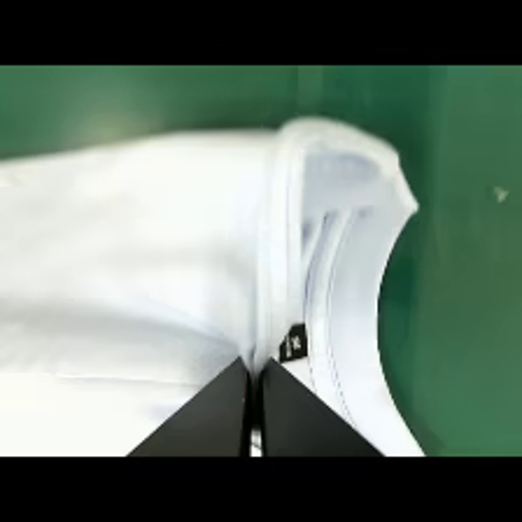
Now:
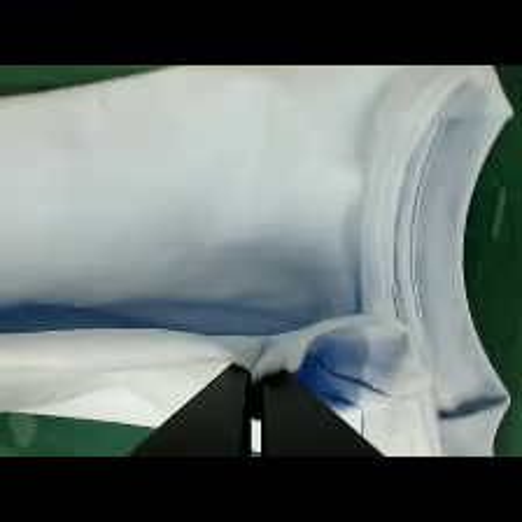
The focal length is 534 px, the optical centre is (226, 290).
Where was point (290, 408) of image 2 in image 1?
on the gripper
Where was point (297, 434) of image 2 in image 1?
on the gripper
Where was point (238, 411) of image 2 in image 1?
on the gripper
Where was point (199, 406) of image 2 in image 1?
on the gripper
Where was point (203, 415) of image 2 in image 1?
on the gripper
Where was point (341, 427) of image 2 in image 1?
on the gripper
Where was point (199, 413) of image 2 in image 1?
on the gripper
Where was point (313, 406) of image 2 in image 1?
on the gripper
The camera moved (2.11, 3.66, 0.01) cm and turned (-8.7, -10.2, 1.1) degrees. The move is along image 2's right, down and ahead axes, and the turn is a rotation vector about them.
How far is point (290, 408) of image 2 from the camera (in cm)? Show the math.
In image 1: it moves with the camera, so can't triangulate
Depth by eye ≈ 12.4 cm
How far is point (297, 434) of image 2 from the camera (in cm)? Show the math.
In image 1: it moves with the camera, so can't triangulate
Depth by eye ≈ 11.2 cm
